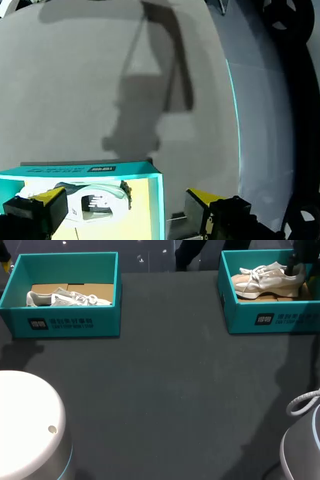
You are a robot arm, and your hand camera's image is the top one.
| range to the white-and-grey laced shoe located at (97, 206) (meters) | 0.313 |
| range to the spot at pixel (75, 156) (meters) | 0.364 |
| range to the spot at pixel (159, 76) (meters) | 0.432 |
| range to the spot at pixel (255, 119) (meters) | 1.485 |
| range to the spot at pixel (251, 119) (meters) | 1.470 |
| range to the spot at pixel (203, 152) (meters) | 0.435 |
